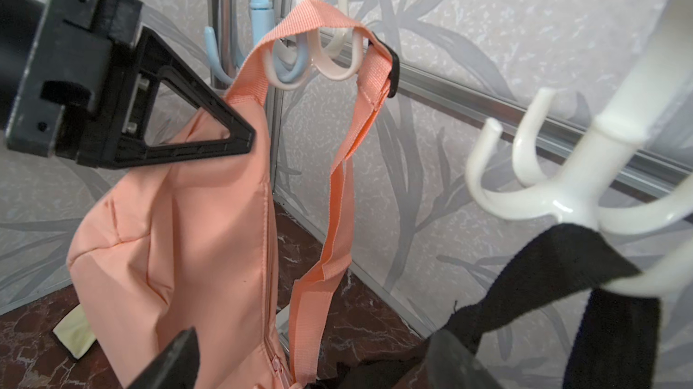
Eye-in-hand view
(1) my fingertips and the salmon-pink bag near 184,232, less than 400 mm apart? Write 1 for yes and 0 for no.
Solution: 1
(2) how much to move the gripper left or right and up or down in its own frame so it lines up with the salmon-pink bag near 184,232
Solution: 88 mm left; 47 mm down
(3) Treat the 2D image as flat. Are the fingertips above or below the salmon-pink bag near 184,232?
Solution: below
